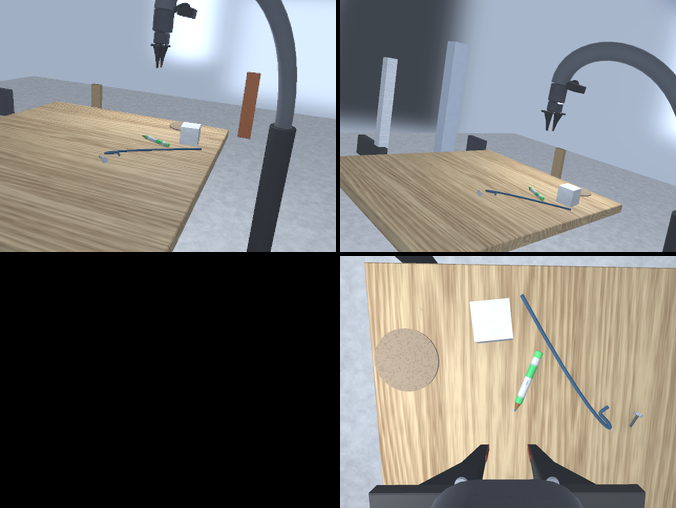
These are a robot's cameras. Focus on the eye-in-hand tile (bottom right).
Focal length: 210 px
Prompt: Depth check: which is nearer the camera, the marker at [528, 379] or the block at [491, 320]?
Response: The block.

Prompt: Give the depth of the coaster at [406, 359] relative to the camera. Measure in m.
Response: 0.337 meters.

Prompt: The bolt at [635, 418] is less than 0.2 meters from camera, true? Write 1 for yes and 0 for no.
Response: 0

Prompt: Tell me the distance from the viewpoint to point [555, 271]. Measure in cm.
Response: 32.6 centimeters.

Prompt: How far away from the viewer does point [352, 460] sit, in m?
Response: 1.226 meters.

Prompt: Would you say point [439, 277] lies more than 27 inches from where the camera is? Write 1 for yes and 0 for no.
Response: 0

